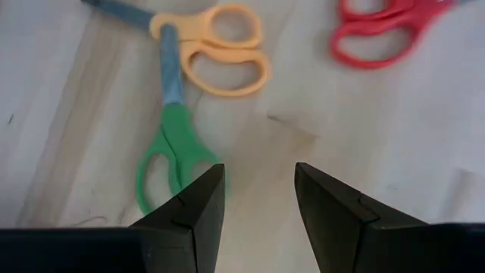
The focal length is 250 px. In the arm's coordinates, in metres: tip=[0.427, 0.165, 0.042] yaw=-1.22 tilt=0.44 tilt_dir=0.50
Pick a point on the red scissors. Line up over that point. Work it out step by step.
Red scissors: pixel (410, 14)
Where the gripper would land: (263, 170)
Error right in the image ≈ 0.090 m
Error up in the image ≈ 0.095 m
Image right, in the arm's axes = (cos(yaw), sin(yaw)) = (cos(-1.22), sin(-1.22)) = (0.344, -0.939)
Image up, in the arm's axes = (-sin(yaw), cos(yaw)) = (0.939, 0.344)
Move = error right * image right + error up * image up = 0.090 * (0.344, -0.939) + 0.095 * (0.939, 0.344) = (0.120, -0.052) m
Target = tip + move = (0.427, 0.165) + (0.120, -0.052) = (0.547, 0.113) m
Distance to move = sqrt(0.120^2 + (-0.052)^2) = 0.131 m
Lined up to begin with (within 0.02 m)? 0.131 >= 0.02, so no
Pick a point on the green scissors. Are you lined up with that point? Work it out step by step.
Green scissors: pixel (176, 142)
Where the gripper would land: (263, 170)
Error right in the image ≈ -0.052 m
Error up in the image ≈ 0.017 m
Image right, in the arm's axes = (cos(yaw), sin(yaw)) = (cos(-1.22), sin(-1.22)) = (0.344, -0.939)
Image up, in the arm's axes = (-sin(yaw), cos(yaw)) = (0.939, 0.344)
Move = error right * image right + error up * image up = -0.052 * (0.344, -0.939) + 0.017 * (0.939, 0.344) = (-0.002, 0.055) m
Target = tip + move = (0.427, 0.165) + (-0.002, 0.055) = (0.425, 0.220) m
Distance to move = sqrt((-0.002)^2 + 0.055^2) = 0.055 m
Lined up (within 0.02 m)? 0.055 >= 0.02, so no
